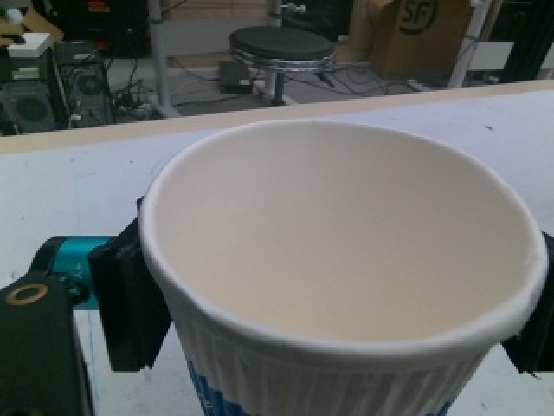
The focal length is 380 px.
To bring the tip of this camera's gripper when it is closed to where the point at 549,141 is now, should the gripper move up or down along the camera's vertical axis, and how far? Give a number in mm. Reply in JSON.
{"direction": "up", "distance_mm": 77}

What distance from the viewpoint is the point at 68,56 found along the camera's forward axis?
4.510 ft

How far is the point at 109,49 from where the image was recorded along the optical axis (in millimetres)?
2241

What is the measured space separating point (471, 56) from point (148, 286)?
2.347 m

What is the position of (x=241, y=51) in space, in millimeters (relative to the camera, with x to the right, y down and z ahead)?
(-96, -427, 1019)

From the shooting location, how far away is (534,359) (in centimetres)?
8.1

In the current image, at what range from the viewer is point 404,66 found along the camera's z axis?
2.438 metres

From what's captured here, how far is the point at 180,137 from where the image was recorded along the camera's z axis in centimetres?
32.5

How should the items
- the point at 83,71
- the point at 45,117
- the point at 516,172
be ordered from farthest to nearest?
the point at 83,71, the point at 45,117, the point at 516,172

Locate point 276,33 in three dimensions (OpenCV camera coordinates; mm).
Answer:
(-2, -526, 1126)

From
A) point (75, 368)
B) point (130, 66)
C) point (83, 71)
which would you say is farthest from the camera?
point (130, 66)

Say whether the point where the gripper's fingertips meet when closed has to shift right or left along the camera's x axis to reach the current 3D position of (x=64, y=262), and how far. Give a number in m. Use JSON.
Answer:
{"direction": "left", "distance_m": 0.059}

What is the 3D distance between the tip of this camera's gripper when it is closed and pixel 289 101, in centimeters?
182.6

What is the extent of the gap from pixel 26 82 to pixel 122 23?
1.248m

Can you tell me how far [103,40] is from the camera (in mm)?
2223

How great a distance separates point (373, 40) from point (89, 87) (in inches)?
77.79

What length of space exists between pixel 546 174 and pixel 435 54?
241.1 cm

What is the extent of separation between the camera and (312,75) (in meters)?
2.389

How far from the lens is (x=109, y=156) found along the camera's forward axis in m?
0.295

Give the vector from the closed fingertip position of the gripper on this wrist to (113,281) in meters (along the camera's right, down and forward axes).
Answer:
(-0.046, 0.008, -0.038)

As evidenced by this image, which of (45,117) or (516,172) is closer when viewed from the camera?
(516,172)

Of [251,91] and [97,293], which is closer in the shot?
[97,293]

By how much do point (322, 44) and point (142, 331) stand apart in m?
1.128

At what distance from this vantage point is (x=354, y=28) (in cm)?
257.8

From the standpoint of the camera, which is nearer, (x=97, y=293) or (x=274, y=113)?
(x=97, y=293)

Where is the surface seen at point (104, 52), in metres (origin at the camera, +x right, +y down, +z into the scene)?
(-1.033, -0.931, 2.257)

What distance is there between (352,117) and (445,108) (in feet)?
0.425
